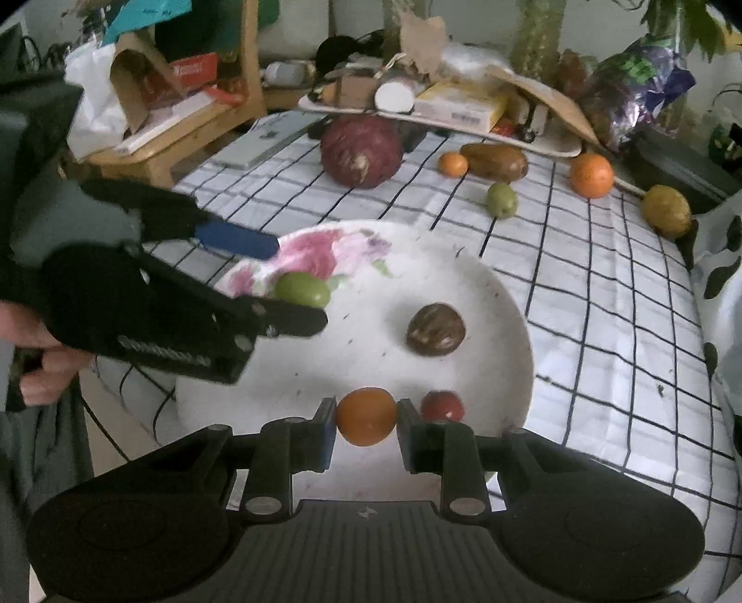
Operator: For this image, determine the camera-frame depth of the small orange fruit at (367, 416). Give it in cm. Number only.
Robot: 13.0
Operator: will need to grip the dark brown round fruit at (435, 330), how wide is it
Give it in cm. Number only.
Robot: 3.5
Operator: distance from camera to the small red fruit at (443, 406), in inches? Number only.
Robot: 6.6
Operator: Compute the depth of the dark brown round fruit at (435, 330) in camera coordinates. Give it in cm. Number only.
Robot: 19.4
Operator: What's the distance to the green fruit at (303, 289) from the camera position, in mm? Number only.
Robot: 216
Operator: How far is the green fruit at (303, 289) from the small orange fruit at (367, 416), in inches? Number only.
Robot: 4.4
